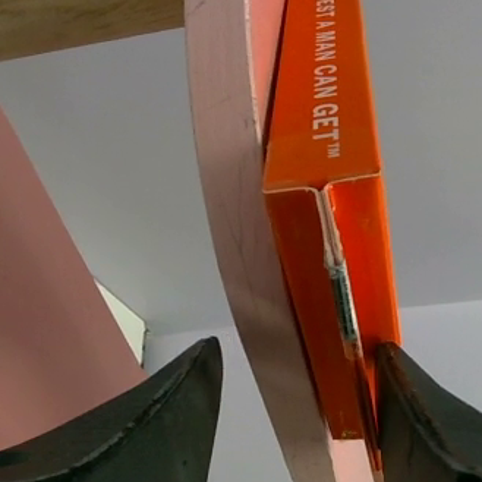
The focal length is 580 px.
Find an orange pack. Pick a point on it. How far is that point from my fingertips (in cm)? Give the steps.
Where the fingertips would meet: pixel (299, 348), depth ≈ 14.9 cm
Orange pack: pixel (324, 183), depth ≈ 11.8 cm
Ahead = object depth - fingertip depth = 11.8 - 14.9 = -3.1 cm
Right of the fingertips ≈ 0.6 cm
Down from the fingertips ≈ -3.7 cm
Total distance = sqrt(ahead^2 + right^2 + down^2) = sqrt((-3.1)^2 + 0.6^2 + (-3.7)^2) = 4.9 cm
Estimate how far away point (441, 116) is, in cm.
51.6
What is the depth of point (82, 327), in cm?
35.5
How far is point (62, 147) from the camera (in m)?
0.538
